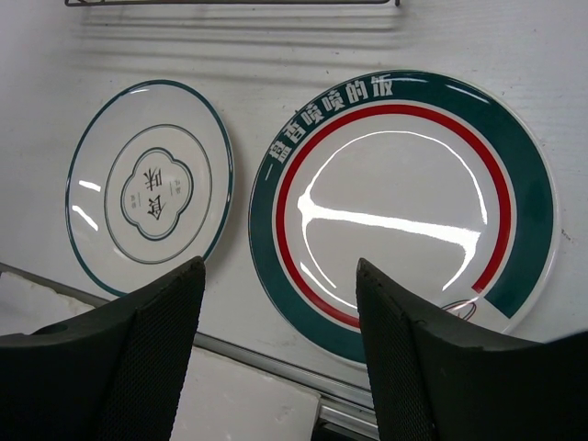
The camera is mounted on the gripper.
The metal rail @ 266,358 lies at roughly 287 mm from the camera.
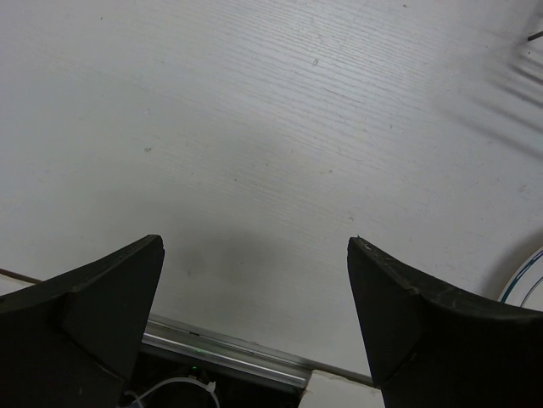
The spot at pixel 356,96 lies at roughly 254 mm from the camera.
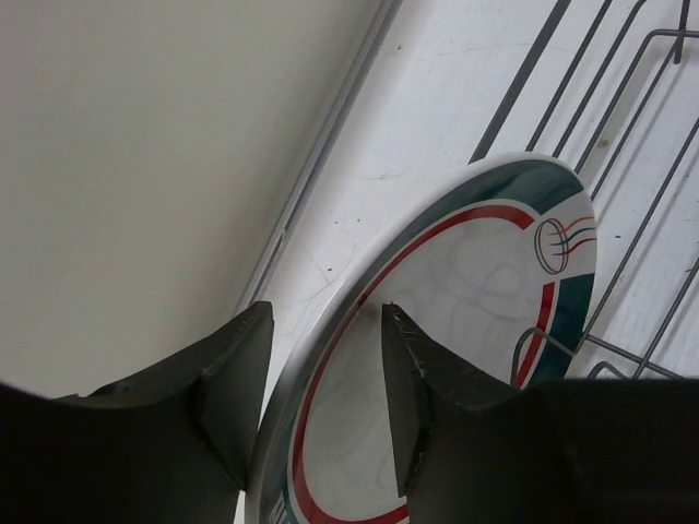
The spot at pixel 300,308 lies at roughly 377 mm from the camera.
